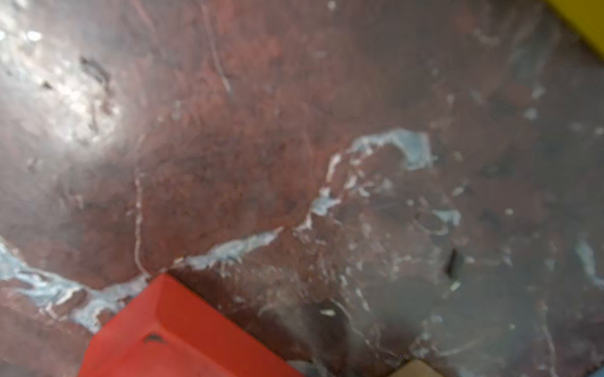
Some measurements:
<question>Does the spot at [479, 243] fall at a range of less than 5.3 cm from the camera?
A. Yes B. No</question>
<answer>B</answer>
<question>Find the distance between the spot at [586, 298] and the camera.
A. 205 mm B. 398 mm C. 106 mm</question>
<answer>C</answer>
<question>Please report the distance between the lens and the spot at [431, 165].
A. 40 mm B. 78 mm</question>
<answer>B</answer>
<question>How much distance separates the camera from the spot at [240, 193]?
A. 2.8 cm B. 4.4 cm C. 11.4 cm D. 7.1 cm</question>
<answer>D</answer>
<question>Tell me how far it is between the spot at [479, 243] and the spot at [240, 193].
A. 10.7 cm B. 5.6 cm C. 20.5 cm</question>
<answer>B</answer>
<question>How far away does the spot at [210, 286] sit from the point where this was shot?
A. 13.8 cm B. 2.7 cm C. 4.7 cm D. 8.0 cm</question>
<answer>D</answer>
